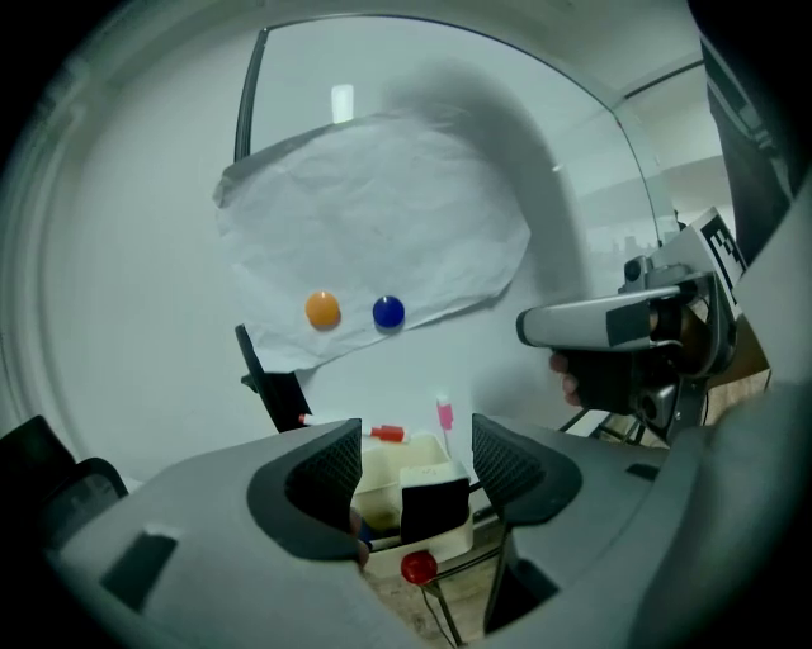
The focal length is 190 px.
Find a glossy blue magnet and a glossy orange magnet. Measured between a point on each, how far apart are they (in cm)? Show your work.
Glossy blue magnet: pixel (387, 312), depth ≈ 17.1 cm
Glossy orange magnet: pixel (322, 309), depth ≈ 15.8 cm
Difference in the image plane ≈ 5.6 cm
Depth difference = 17.1 − 15.8 = 1.3 cm
Distance = √(difference in the image plane² + depth difference²) = √(5.6² + 1.3²) = 5.7 cm
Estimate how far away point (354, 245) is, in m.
0.158
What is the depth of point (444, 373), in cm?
20.0
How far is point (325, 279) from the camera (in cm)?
15.8
